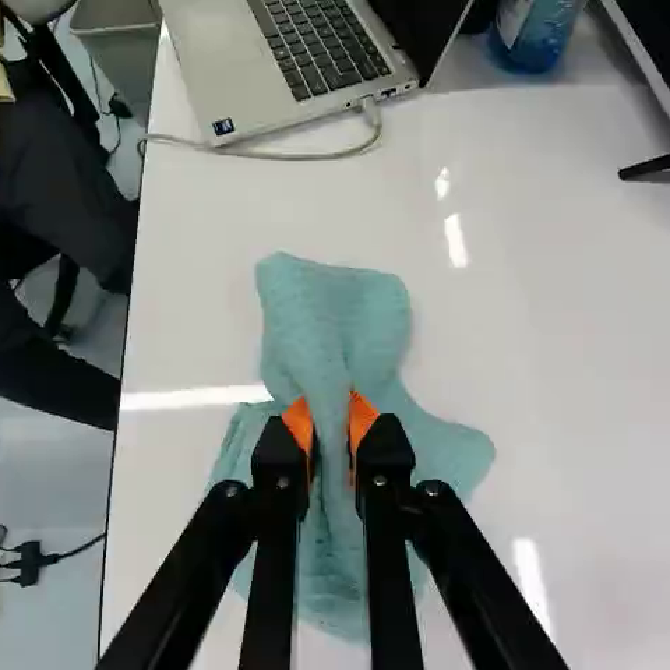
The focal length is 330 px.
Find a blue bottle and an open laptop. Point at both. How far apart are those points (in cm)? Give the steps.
Blue bottle: pixel (538, 35), depth ≈ 31.3 cm
Open laptop: pixel (275, 62), depth ≈ 34.1 cm
Gap in the image plane ≈ 25.7 cm
Depth gap = 34.1 − 31.3 = 2.8 cm
Total distance = √(gap in the image plane² + depth gap²) = √(25.7² + 2.8²) = 25.9 cm
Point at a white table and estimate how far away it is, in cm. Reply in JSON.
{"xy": [538, 362], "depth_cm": 25.1}
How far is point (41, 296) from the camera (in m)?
1.16
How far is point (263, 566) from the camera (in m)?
0.10
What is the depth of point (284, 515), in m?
0.11
